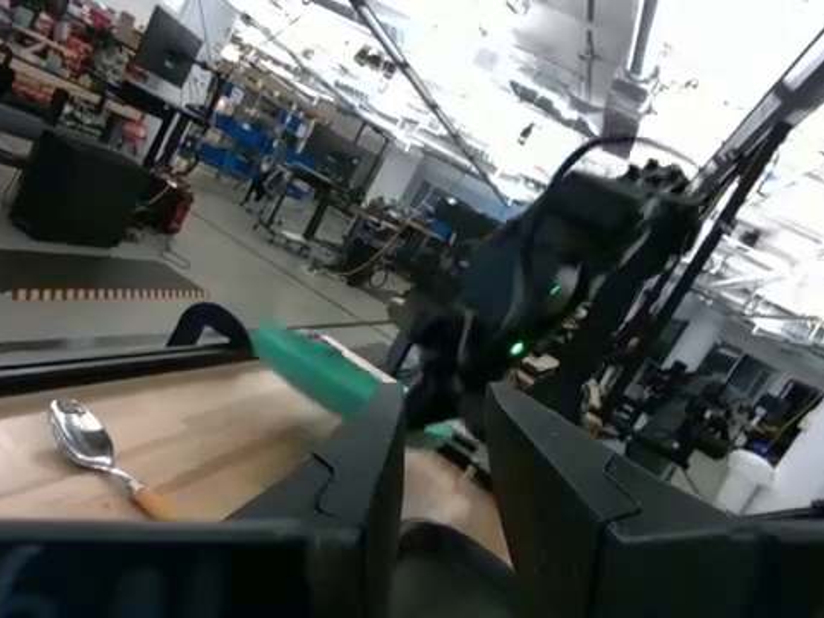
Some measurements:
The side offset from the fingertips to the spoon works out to 24.4 cm to the left.
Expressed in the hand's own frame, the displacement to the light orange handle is 18.6 cm to the left, 20.5 cm down and 22.4 cm forward.
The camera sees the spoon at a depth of 40.4 cm.
